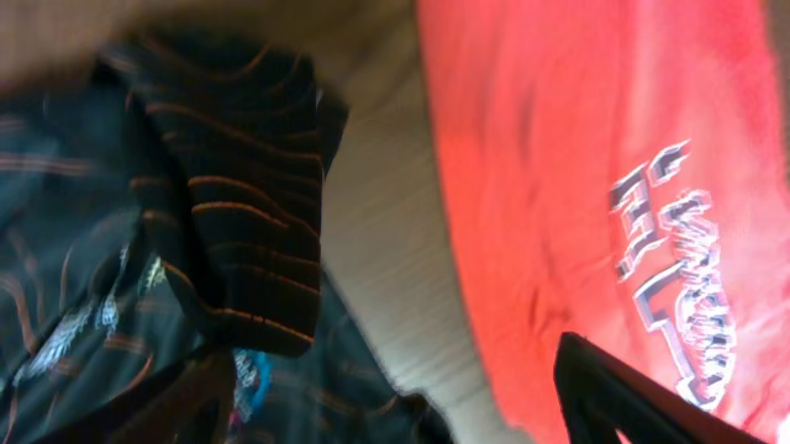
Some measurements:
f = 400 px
Q: How far left or right of the fingertips is the red T-shirt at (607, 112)? Tell me briefly.
A: Around 114 mm right.
Q: would 70 mm of forward travel leave the gripper short of the red T-shirt
A: yes
Q: Tell me whether the red T-shirt is above or below the gripper axis in the wrist view, and how far. Tell me briefly.
A: 35 mm up.
